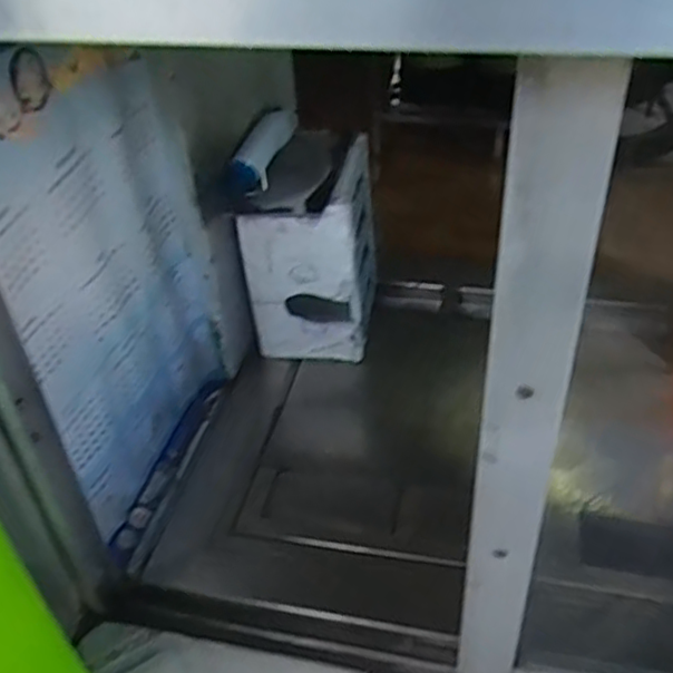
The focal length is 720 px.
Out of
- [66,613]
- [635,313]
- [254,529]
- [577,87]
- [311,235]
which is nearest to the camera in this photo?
[577,87]

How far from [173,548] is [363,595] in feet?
0.768

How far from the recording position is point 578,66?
31.2cm

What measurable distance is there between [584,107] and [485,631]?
0.453 m

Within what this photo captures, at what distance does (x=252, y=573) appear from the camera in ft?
2.719

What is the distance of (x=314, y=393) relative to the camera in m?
1.033

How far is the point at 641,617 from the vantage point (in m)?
0.722

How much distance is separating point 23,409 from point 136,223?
0.263 m

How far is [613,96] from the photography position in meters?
0.317

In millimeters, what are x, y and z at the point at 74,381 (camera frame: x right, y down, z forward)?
(-260, 45, 710)

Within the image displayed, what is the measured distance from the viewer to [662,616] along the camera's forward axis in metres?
0.719

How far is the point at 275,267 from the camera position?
0.969 metres

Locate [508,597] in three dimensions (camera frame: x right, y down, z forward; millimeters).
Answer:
(137, 207, 569)

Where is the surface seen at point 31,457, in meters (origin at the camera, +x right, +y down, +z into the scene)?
(-0.264, 0.105, 0.621)

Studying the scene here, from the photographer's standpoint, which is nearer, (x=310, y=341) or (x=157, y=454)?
(x=157, y=454)

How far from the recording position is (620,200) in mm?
2671

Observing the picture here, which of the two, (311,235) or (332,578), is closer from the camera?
(332,578)

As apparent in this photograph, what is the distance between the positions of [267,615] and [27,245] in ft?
1.421

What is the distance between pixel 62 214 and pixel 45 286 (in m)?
0.069

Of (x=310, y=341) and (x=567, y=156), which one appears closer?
(x=567, y=156)

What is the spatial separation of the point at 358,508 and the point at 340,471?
59 millimetres

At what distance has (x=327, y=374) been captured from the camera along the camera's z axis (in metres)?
1.068

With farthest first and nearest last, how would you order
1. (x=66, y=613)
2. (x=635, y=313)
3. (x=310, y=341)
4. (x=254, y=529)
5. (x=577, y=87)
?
(x=635, y=313)
(x=310, y=341)
(x=254, y=529)
(x=66, y=613)
(x=577, y=87)
